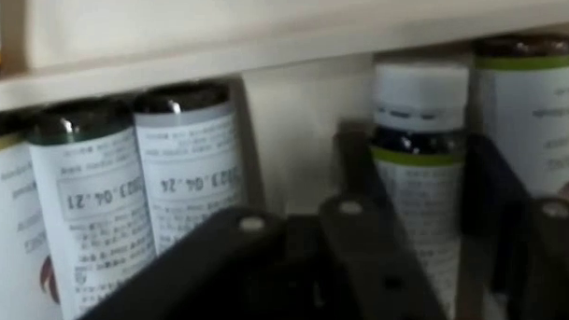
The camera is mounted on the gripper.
(1) Taking the spot at pixel (248,244) as the closer one, how much farther is the green-banded bottle at (420,200)?
Solution: ~4.3 cm
(2) Taking the spot at pixel (248,238) as the closer one, how much farther is the spot at pixel (448,49)?
Solution: ~5.5 cm
(3) Taking the spot at pixel (166,300) as the closer one, how much farther is the spot at pixel (310,183)?
Solution: ~8.2 cm
(4) What's the depth to the spot at pixel (456,94)?
Solution: ~15.6 cm
(5) Can you tell how far the spot at pixel (1,84) is from the camera?
Solution: ~14.8 cm
(6) Roughly how far is the spot at pixel (1,84) from the spot at pixel (448,49) in the actual scene?
Solution: ~10.6 cm
